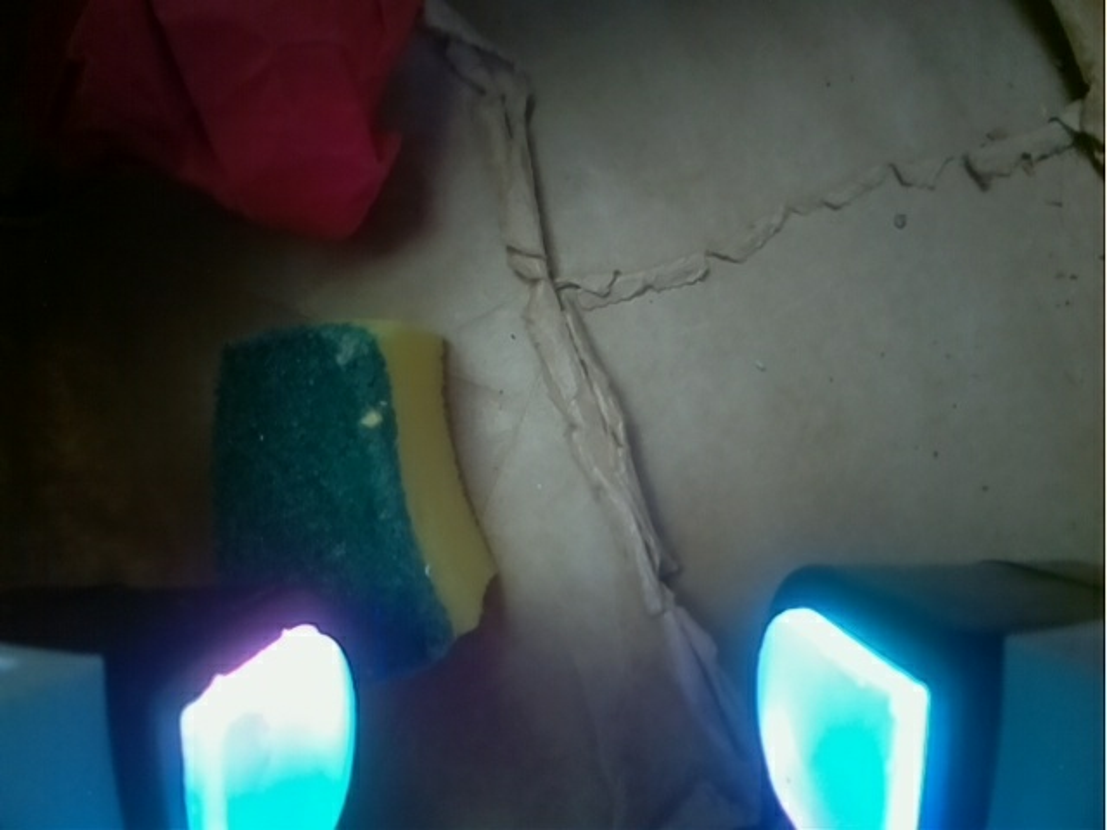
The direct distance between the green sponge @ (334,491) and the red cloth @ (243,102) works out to 5.2 cm.
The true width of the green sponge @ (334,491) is 3.8 cm.
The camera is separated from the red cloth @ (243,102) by 6.9 cm.
